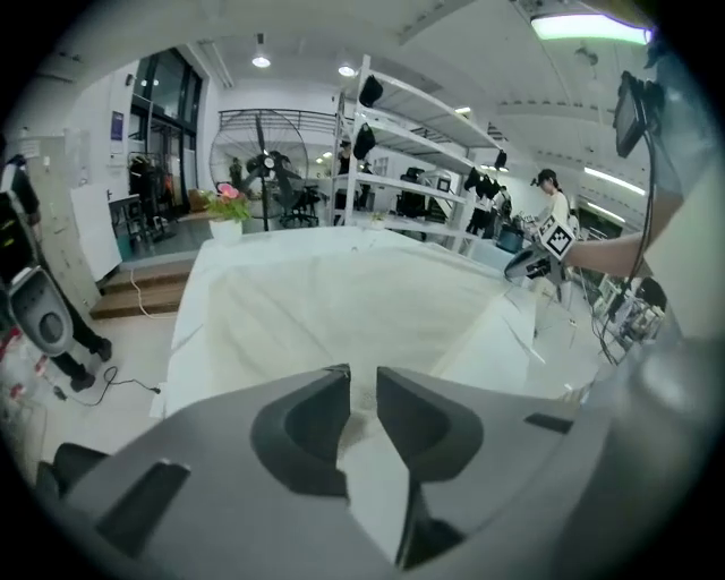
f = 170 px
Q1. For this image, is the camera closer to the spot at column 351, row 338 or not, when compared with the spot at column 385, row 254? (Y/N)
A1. Y.

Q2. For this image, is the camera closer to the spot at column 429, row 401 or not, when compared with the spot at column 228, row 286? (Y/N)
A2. Y.

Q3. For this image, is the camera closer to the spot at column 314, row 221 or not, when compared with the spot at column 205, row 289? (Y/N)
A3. N.

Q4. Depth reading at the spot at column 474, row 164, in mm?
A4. 1471 mm.

